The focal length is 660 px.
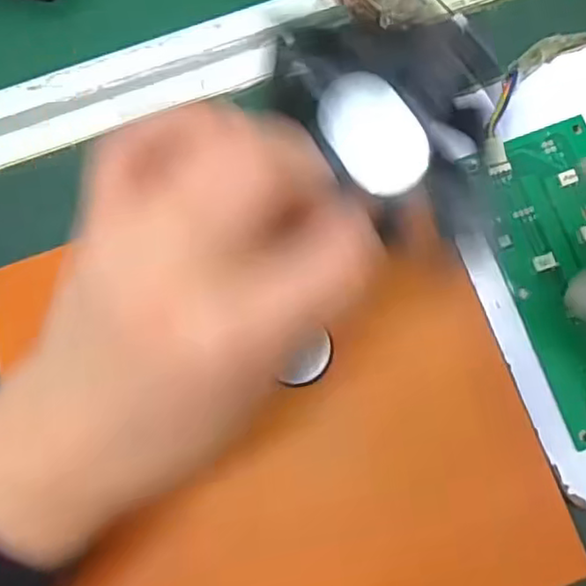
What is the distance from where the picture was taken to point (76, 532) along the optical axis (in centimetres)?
22.1

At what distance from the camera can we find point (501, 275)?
0.945 ft

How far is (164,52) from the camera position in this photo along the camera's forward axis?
341 millimetres

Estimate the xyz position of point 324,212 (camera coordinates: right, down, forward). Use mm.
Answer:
(10, -24, 191)

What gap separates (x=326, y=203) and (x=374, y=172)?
0.094 ft

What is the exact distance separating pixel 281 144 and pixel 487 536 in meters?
0.195

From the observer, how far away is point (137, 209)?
0.194 m

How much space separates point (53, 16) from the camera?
36.6 cm

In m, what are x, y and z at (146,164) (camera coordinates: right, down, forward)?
(-0.041, -0.038, 0.195)

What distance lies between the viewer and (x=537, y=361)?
11.15 inches

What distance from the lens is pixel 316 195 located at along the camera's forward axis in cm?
19.0

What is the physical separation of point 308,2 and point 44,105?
5.71 inches

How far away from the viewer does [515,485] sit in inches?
11.28

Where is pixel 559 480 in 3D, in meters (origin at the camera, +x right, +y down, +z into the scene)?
(0.111, 0.075, 0.276)

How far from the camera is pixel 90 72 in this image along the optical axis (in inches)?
13.54
